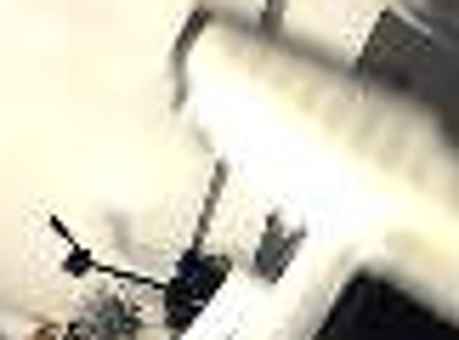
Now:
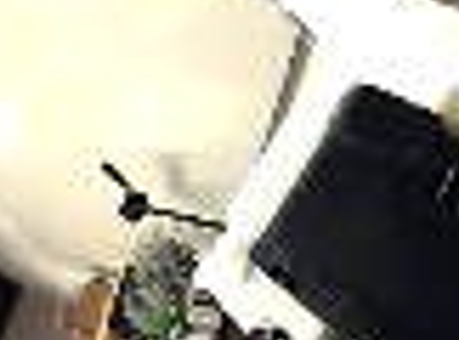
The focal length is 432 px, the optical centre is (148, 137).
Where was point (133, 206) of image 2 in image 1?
[77, 262]
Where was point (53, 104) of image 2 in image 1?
[7, 157]
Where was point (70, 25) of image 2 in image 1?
[27, 86]
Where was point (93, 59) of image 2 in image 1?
[47, 118]
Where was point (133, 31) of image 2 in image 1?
[84, 96]
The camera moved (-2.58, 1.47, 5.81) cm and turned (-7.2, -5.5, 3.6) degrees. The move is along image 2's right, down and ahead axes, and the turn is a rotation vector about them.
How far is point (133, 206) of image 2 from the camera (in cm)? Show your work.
Match in image 1: (77, 262)
Lens distortion: small
Corrected for the turn = (77, 262) rotated by (7.2, 5.5, -3.6) degrees = (126, 207)
Disparity in x = 126 - 133 = -7 px, too small to triangulate
Estimated depth: about 129.0 cm
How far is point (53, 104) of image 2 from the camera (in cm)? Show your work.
Match in image 1: (7, 157)
Lens distortion: small
Corrected for the turn = (7, 157) rotated by (7.2, 5.5, -3.6) degrees = (51, 110)
Disparity in y = 110 - 104 = 6 px, too small to triangulate
Estimated depth: about 116.6 cm
